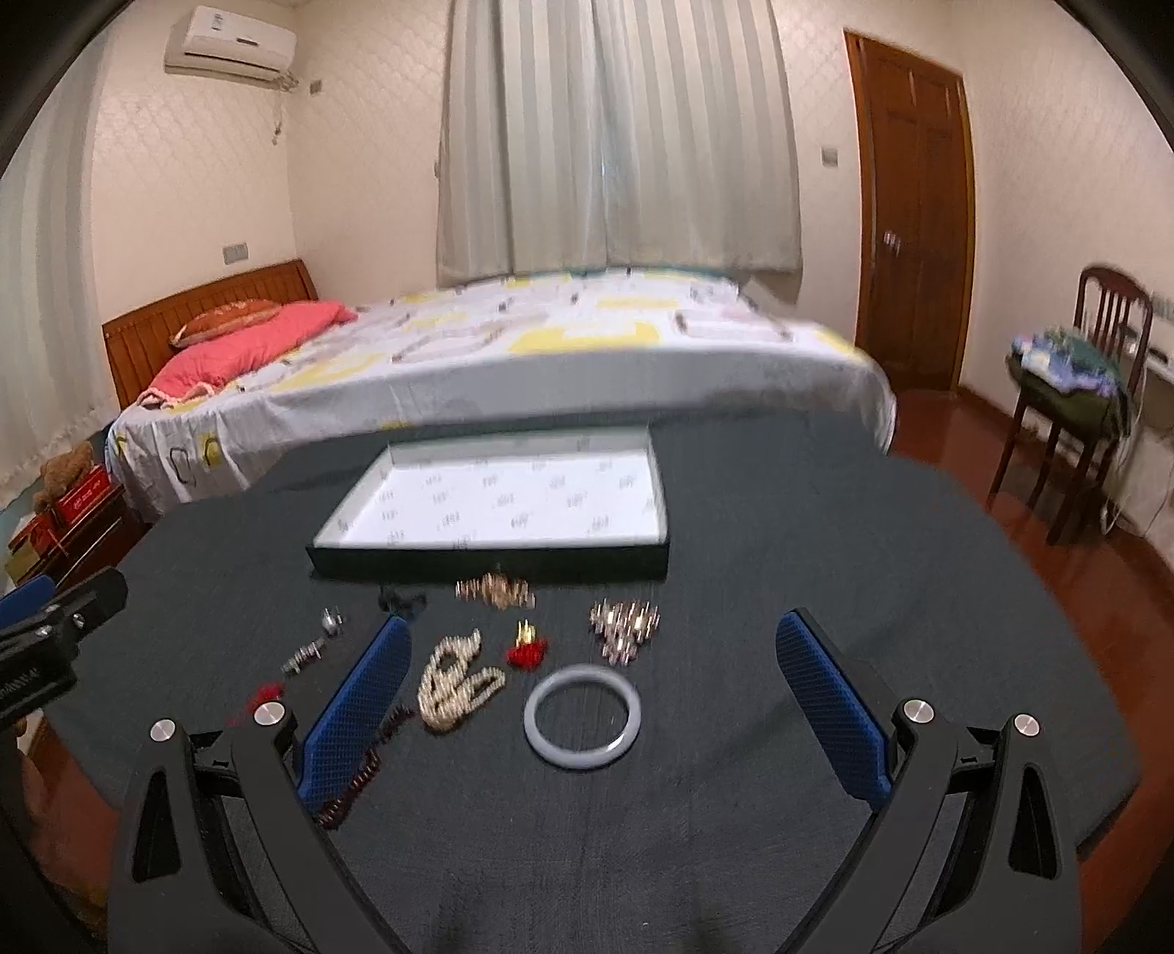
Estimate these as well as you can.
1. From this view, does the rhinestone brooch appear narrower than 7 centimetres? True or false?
True
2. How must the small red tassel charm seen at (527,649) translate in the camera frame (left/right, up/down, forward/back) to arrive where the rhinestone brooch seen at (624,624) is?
Right: 6.5 centimetres, up: 1.5 centimetres and forward: 0.8 centimetres
